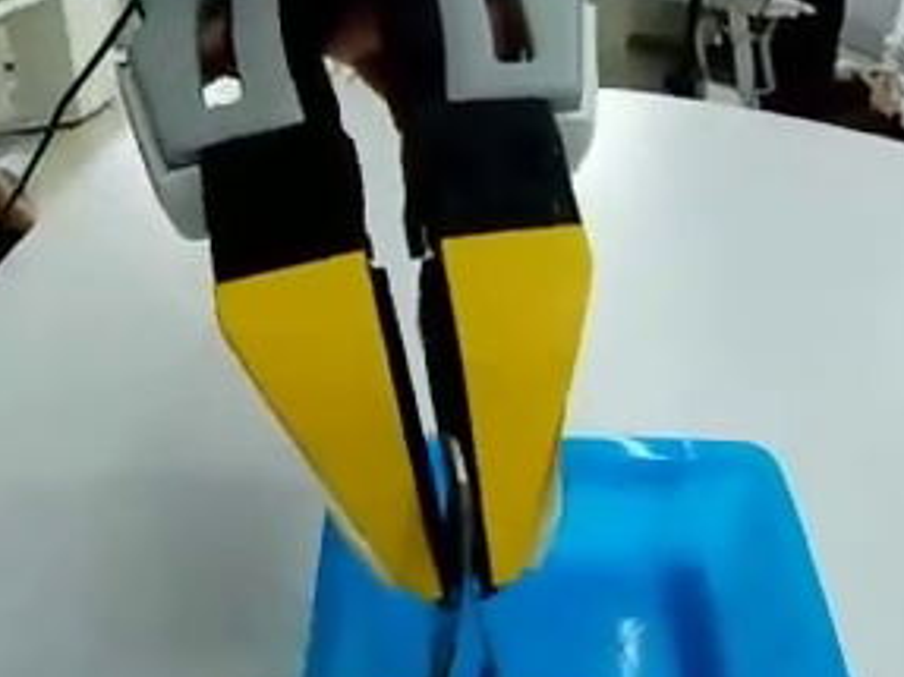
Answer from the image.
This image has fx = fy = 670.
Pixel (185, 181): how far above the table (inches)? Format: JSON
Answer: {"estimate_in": 6}
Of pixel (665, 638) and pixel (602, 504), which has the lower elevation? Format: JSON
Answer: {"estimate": "pixel (665, 638)"}
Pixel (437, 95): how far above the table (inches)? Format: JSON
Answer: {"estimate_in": 6}
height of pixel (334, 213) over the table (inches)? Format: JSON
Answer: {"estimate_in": 6}
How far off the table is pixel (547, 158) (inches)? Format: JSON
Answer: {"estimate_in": 6}
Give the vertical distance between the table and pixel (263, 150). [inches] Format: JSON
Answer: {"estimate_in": 6}
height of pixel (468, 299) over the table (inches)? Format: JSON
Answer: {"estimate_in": 5}
